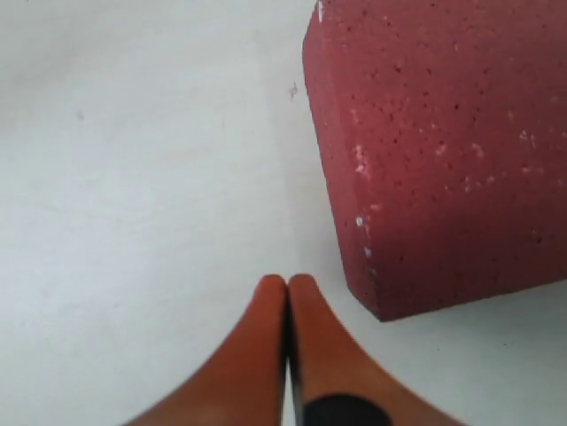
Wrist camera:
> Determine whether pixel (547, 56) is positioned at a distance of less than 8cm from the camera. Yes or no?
no
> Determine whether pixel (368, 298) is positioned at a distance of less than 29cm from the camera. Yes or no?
yes
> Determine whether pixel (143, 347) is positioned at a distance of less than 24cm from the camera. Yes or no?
yes
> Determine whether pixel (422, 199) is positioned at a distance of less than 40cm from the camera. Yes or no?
yes
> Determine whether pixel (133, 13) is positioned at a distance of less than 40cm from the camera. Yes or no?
yes
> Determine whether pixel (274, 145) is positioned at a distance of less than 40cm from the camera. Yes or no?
yes
